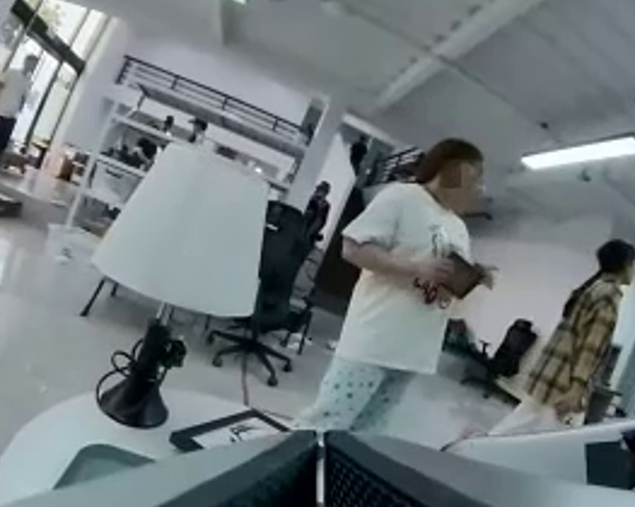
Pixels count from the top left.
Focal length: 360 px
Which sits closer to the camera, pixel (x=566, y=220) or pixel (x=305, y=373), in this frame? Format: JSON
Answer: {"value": "pixel (x=305, y=373)"}
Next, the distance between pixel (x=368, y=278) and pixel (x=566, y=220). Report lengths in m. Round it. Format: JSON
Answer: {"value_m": 4.8}
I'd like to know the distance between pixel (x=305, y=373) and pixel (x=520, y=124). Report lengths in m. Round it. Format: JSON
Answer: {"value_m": 3.1}
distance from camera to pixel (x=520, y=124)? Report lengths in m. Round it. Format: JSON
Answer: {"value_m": 3.3}
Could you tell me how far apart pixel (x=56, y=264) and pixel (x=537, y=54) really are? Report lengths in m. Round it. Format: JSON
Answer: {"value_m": 4.1}
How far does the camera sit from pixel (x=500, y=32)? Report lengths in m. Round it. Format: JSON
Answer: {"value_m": 2.3}
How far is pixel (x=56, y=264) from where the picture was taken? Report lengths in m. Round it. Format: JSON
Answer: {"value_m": 2.7}
